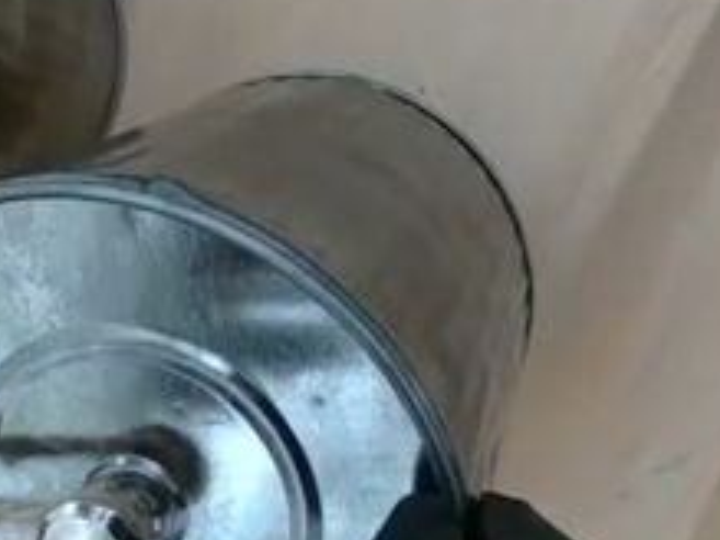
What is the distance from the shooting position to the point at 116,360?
0.112 meters

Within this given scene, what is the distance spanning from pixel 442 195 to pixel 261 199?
0.195 feet

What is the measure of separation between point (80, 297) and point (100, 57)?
11.1 centimetres

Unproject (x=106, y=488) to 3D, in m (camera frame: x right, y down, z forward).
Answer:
(-0.026, 0.023, 0.109)

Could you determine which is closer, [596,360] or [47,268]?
[47,268]

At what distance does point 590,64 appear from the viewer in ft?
0.660

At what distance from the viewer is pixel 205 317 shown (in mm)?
109

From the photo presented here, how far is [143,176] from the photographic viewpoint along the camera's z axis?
0.104m

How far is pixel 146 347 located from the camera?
0.111 m

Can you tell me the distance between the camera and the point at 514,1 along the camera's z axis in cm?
20.4

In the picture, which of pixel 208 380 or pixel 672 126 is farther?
pixel 672 126

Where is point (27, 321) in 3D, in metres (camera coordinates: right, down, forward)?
(-0.035, 0.006, 0.113)

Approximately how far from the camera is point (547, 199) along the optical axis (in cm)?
20.2

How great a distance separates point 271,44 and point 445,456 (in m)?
0.128

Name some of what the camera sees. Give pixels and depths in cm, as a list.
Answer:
- shiny metal holder (156, 413): 11.2 cm

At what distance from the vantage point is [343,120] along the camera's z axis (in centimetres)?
16.7

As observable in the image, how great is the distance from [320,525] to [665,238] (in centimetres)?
25.5

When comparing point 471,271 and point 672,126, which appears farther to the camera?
point 672,126
